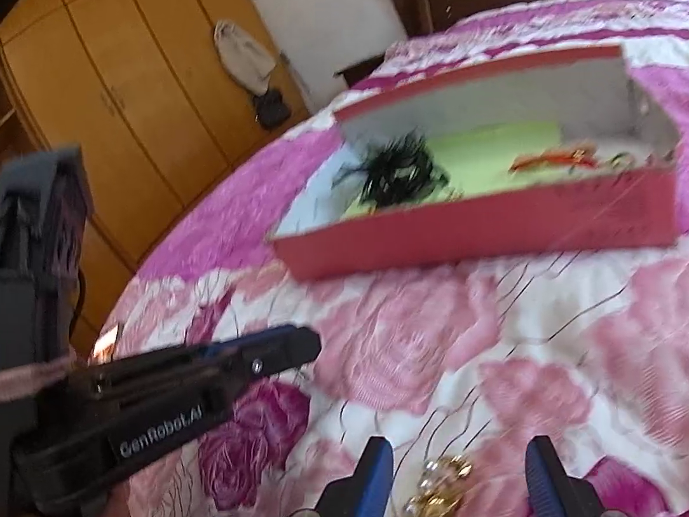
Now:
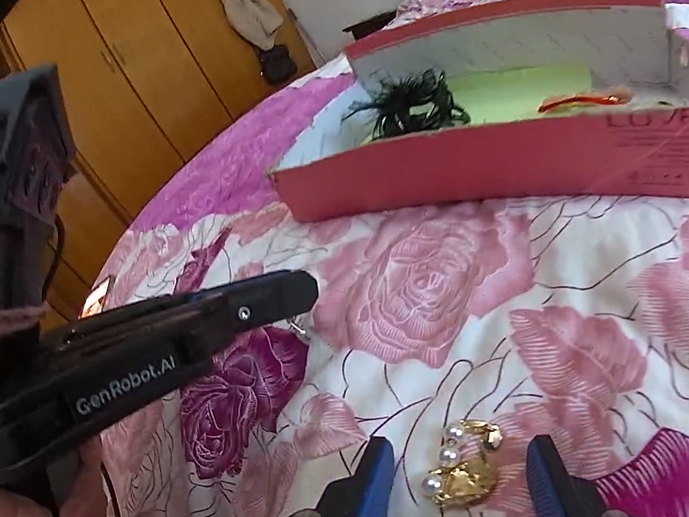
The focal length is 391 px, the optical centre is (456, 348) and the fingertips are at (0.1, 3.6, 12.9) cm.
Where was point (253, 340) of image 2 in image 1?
[263, 392]
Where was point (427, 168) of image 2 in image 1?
[409, 237]
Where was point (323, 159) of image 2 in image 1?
[317, 228]
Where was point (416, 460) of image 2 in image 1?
[400, 491]
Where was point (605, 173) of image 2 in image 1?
[564, 232]
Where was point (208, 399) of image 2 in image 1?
[223, 442]
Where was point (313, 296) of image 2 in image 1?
[316, 350]
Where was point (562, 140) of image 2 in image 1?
[524, 208]
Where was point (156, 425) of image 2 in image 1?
[175, 464]
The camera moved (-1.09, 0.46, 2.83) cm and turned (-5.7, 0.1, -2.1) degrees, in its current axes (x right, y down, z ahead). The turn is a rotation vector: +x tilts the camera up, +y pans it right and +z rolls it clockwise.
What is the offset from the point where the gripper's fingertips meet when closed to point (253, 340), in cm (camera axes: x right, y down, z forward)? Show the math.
Match in image 1: (263, 392)
Lens distortion: too large to triangulate
Depth ≈ 18.2 cm
Right of the camera ≈ -10.4 cm
Down from the camera ≈ -0.4 cm
From the fingertips = (right, down, depth) - fingertips = (-10.4, -0.4, 18.2) - (0.1, 3.6, 12.9) = (-10.5, -4.0, 5.3) cm
If I closed now, would that point be between the fingertips? no
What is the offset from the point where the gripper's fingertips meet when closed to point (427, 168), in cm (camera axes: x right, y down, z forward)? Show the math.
Match in image 1: (409, 237)
Lens distortion: too large to triangulate
Depth ≈ 18.6 cm
Right of the camera ≈ -1.5 cm
Down from the camera ≈ -9.3 cm
From the fingertips = (right, down, depth) - fingertips = (-1.5, -9.3, 18.6) - (0.1, 3.6, 12.9) = (-1.6, -12.9, 5.7) cm
If I closed now, would that point be between the fingertips? no
